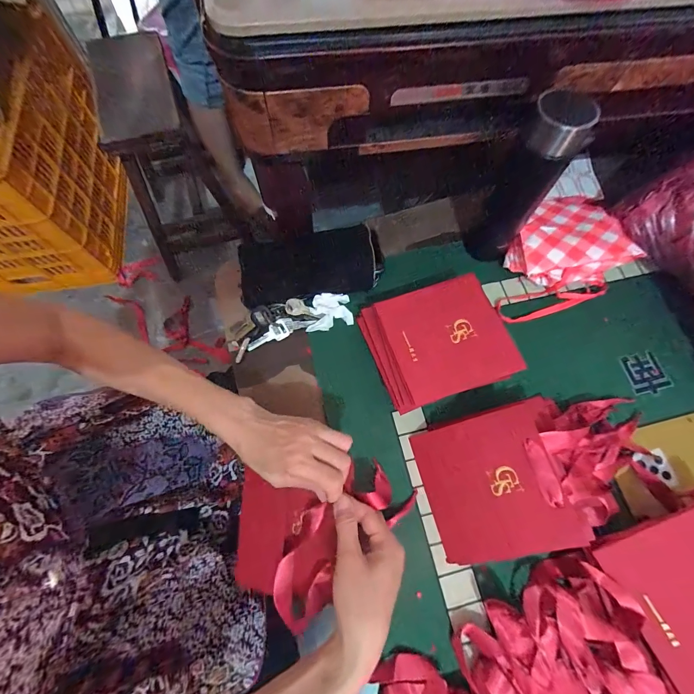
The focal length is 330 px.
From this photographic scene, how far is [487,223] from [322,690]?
21.88 inches

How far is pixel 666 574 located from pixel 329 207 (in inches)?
22.77

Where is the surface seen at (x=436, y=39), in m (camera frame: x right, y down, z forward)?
(0.080, -0.275, 0.293)

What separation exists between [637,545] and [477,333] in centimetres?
26.9

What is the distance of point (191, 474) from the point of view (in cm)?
45.8

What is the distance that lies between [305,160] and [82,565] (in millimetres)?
480

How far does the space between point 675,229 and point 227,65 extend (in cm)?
56.4

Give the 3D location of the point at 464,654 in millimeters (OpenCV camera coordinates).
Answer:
(120, 314, 335)

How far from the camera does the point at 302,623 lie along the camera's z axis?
323 mm

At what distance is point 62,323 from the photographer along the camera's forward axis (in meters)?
0.311

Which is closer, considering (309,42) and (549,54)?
(309,42)

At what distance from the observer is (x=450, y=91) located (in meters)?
0.335

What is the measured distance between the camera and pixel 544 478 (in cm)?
33.0

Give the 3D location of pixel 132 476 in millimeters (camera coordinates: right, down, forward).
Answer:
(-264, 160, 403)

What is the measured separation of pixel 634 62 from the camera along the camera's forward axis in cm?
33.5

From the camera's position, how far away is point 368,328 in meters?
0.439

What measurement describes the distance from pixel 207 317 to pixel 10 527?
2.944ft

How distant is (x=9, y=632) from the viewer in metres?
0.228

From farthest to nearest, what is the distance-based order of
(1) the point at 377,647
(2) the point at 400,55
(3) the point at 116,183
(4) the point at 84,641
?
(3) the point at 116,183 → (4) the point at 84,641 → (2) the point at 400,55 → (1) the point at 377,647

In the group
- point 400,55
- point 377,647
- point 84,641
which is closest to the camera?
point 377,647

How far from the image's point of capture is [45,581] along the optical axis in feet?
0.863

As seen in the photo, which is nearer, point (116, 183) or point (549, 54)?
point (549, 54)
